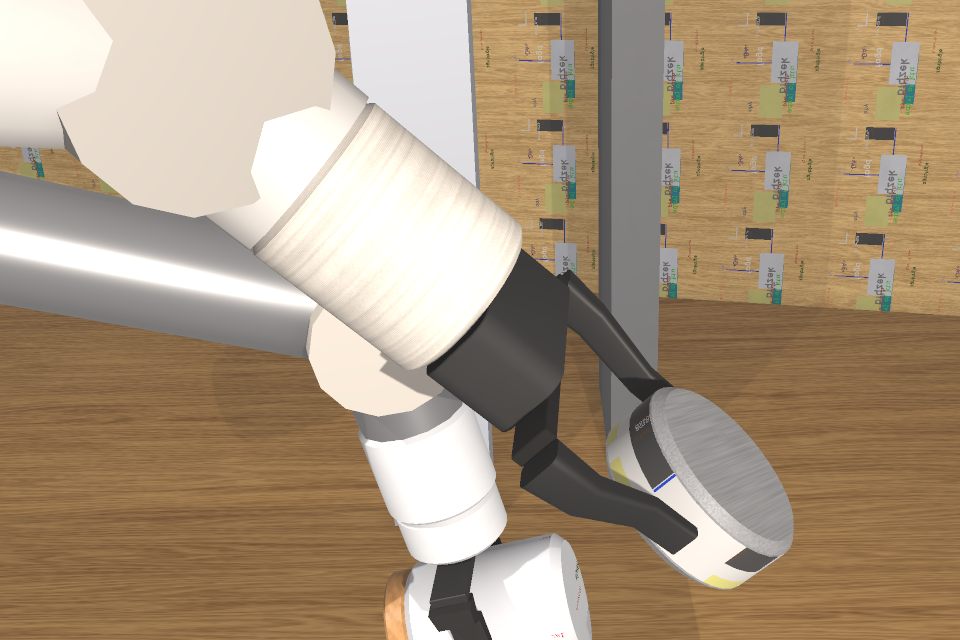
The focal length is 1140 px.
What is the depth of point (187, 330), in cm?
62.3
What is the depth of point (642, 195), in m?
2.168
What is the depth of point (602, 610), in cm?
204.6
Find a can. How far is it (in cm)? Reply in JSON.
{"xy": [704, 485], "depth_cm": 44.6}
